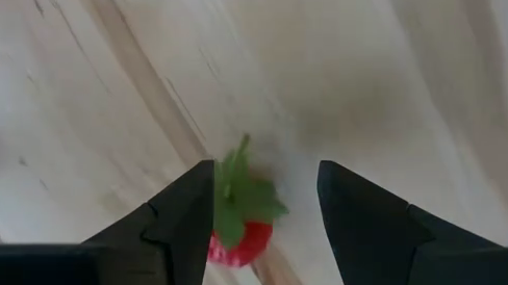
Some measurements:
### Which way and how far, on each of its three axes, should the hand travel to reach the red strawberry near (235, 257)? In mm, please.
12 to the left, 36 down and 4 forward

